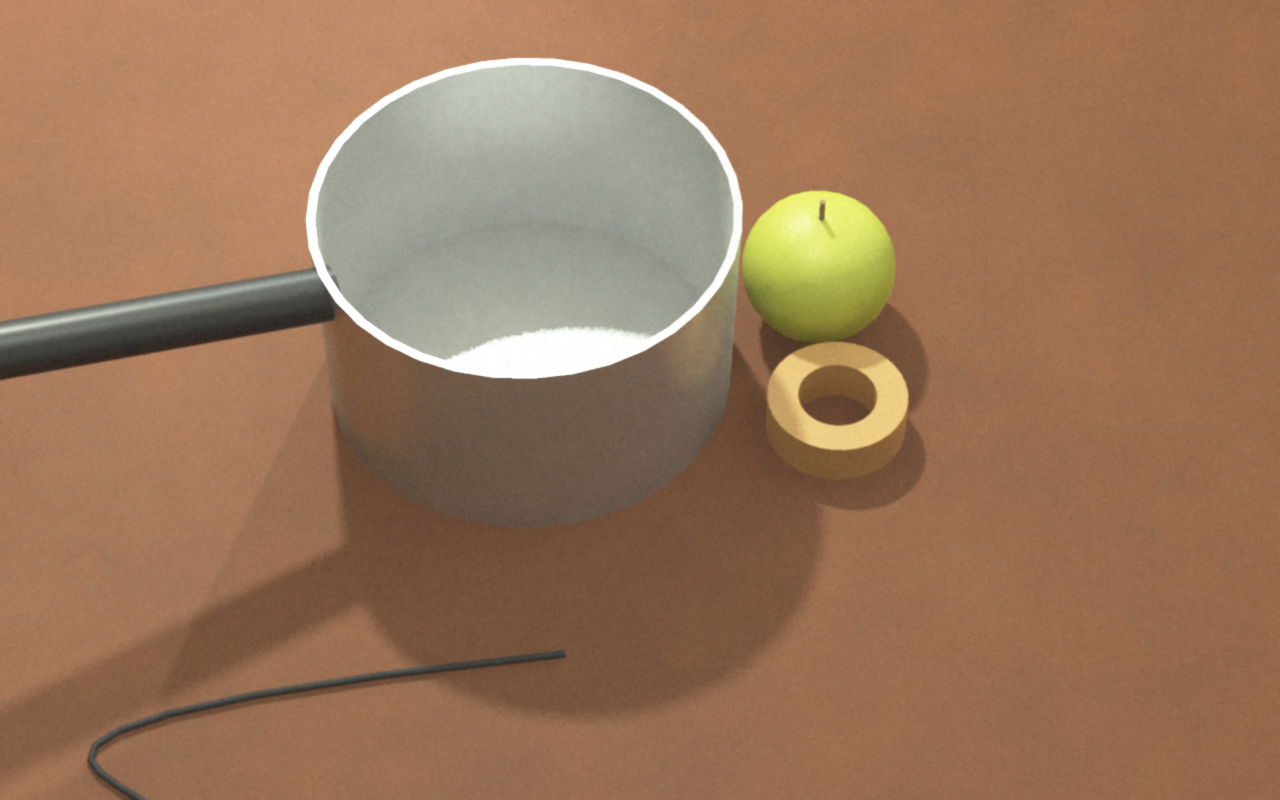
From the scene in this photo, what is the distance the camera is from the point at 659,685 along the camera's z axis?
1301 millimetres

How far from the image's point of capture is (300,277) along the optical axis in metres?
1.31

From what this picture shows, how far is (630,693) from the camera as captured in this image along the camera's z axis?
4.261 ft

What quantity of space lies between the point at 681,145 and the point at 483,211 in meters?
0.11

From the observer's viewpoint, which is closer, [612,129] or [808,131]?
[612,129]

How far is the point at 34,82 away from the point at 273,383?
0.690ft

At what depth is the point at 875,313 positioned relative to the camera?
4.563ft

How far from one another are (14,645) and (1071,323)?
452 mm

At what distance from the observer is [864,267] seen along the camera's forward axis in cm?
137.4

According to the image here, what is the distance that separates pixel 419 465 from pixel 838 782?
0.21m

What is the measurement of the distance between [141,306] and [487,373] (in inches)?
5.23

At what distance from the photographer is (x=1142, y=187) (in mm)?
1469

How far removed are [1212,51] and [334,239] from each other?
0.42 meters

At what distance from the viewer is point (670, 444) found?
1345mm

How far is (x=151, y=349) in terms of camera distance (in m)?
1.28

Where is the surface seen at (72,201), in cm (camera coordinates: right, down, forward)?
(-24.4, -8.5, 146.3)

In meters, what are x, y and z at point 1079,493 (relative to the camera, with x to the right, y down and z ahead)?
(0.176, 0.037, 1.361)

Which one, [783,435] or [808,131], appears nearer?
[783,435]

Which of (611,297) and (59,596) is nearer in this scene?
(59,596)

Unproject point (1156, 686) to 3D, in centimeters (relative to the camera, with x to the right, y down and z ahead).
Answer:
(19.7, 10.9, 130.1)

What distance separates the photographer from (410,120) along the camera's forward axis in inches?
54.47
